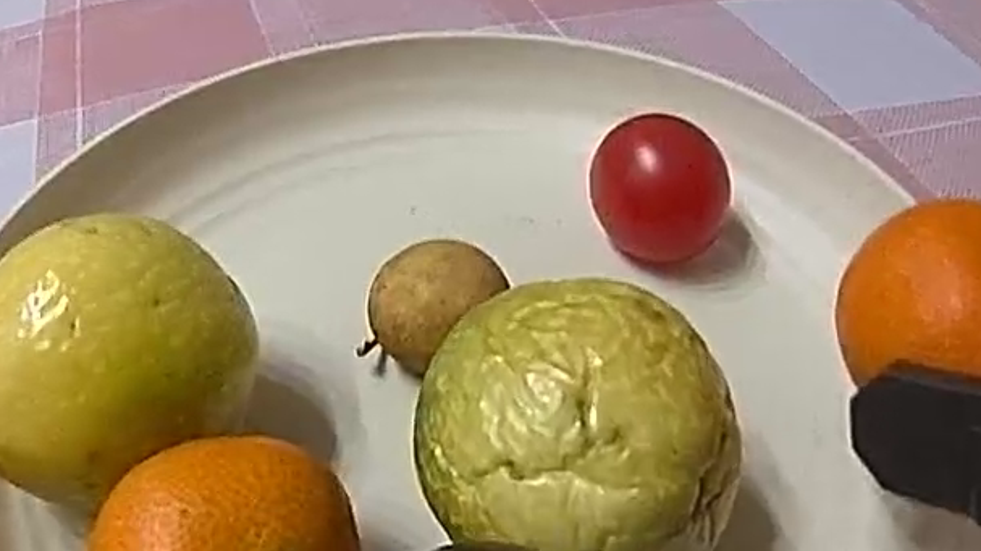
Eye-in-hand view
Reading the picture upward from its lower edge, which comes last, the cherry tomato seen at [661, 189] or the smooth yellow guava seen at [99, 356]?
1: the cherry tomato 2: the smooth yellow guava
1

Trimming the picture from its right side, which would disappear sooner: the cherry tomato seen at [661, 189] or the smooth yellow guava seen at [99, 356]?
1: the smooth yellow guava 2: the cherry tomato
2

Does the left side of the frame lie nearer to the smooth yellow guava seen at [99, 356] than the right side does?
1: yes 2: no
1

Measuring distance in pixels from the image's bottom edge, which of the smooth yellow guava seen at [99, 356] or the cherry tomato seen at [661, 189] is closer?
1: the smooth yellow guava 2: the cherry tomato
1

